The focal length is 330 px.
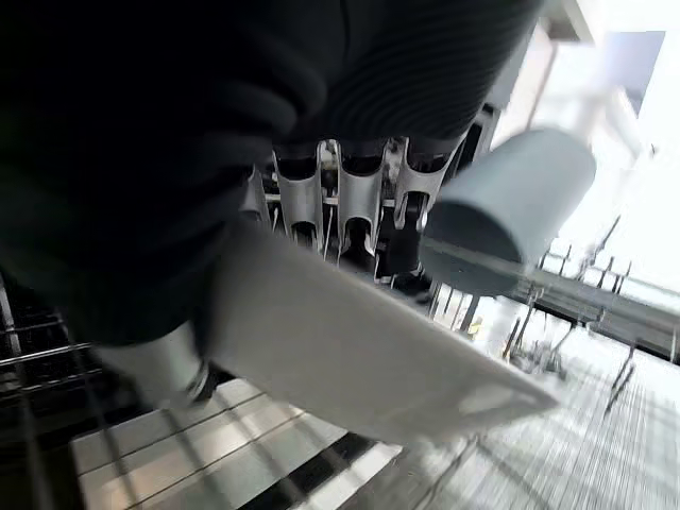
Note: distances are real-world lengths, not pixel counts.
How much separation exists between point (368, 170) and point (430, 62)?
0.163 ft

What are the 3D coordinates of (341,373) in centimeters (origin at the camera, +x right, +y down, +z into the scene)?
(0.5, 3.2, 10.7)

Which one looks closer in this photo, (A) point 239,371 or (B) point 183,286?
(B) point 183,286

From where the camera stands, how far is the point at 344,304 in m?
0.094

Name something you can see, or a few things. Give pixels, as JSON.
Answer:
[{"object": "plate", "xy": [352, 352]}, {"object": "rack", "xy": [159, 445]}, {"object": "cup", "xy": [511, 223]}]

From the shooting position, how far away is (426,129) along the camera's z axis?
8.6cm

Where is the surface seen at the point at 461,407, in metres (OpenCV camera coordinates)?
(0.045, 0.044, 0.110)

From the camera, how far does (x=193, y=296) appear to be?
8.1cm

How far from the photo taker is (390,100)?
0.073 meters

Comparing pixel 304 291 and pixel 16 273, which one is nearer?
pixel 16 273

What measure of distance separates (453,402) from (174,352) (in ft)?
0.282

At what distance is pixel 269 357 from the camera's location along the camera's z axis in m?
0.104

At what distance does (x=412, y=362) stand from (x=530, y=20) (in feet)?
0.283

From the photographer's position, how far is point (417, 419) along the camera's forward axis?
0.116 metres

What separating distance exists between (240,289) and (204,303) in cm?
1.0

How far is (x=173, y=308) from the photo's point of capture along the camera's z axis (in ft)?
0.245

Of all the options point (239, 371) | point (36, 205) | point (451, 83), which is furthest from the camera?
point (239, 371)

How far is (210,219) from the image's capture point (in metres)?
0.062
